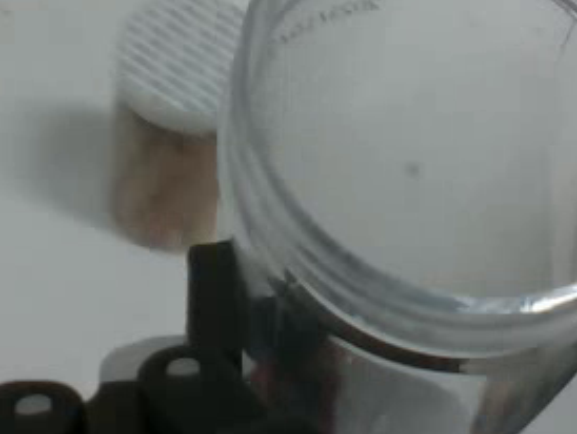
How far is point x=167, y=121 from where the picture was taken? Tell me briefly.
Roughly 51.6 cm from the viewpoint.

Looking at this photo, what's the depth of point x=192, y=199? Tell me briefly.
That's 56.8 cm.

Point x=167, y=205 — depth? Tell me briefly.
About 57.4 cm from the camera.

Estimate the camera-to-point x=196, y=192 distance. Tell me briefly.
Its depth is about 56.3 cm.

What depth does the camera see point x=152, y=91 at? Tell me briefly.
51.1 cm or so.

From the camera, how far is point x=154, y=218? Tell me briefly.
I'd say 58.8 cm.

